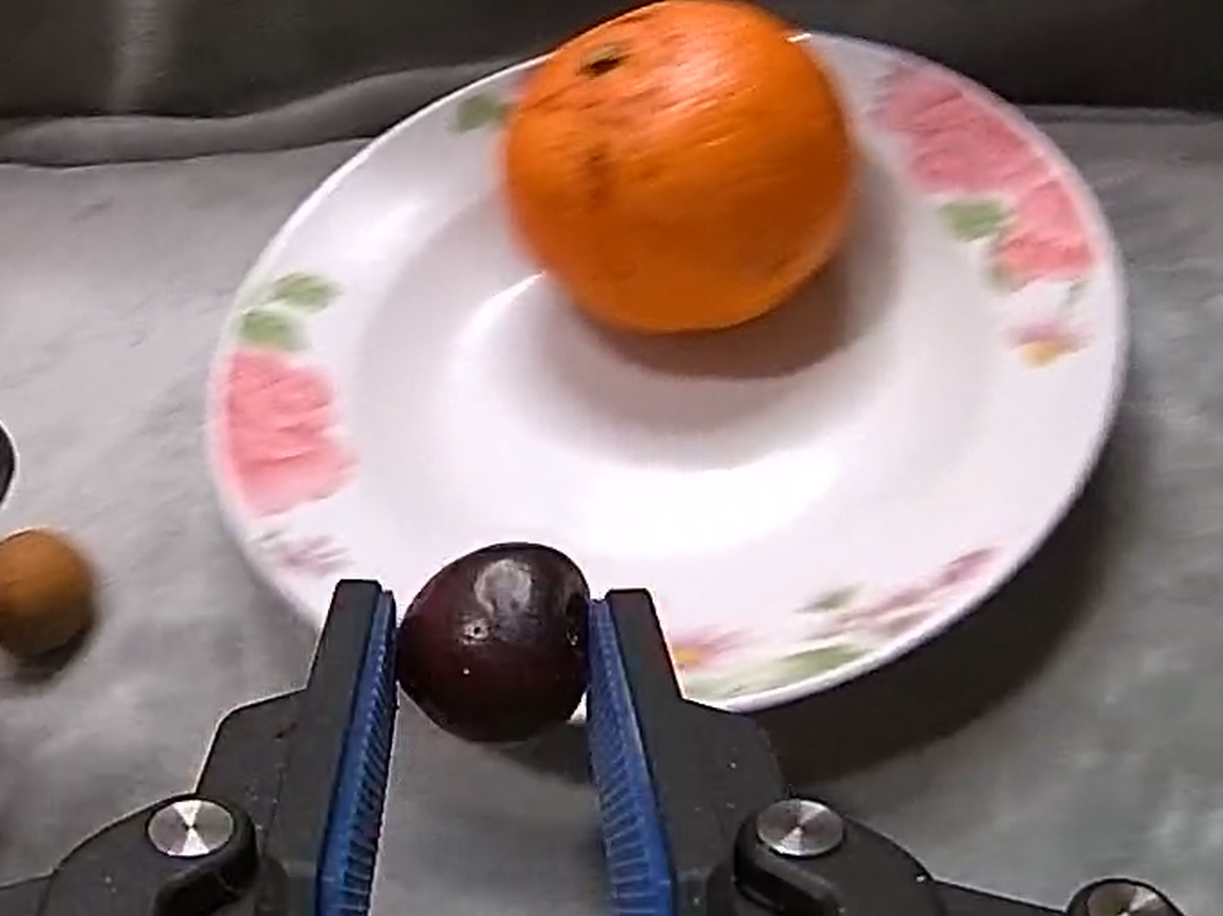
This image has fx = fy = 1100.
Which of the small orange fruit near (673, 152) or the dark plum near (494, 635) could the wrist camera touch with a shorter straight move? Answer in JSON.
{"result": "the dark plum"}
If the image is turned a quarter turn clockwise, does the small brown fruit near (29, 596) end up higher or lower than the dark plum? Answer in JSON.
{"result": "higher"}
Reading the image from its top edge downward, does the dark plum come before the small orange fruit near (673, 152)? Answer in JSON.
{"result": "no"}
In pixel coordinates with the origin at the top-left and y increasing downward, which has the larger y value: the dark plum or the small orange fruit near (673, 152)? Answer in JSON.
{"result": "the dark plum"}
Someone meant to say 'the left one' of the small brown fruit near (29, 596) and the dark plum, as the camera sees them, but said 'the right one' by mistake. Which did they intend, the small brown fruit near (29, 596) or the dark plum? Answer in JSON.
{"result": "the small brown fruit"}
